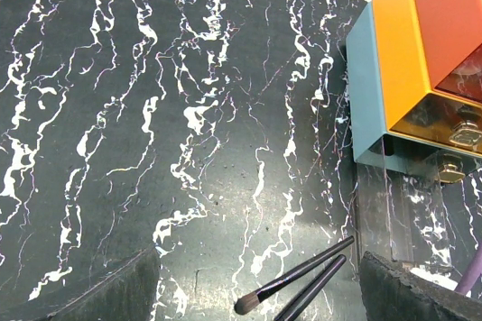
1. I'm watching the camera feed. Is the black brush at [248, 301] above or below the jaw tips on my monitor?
below
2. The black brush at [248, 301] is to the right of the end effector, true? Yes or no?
no
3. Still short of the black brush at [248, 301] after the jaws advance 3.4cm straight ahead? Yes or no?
yes
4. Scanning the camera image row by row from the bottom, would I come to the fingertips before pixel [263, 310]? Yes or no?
no
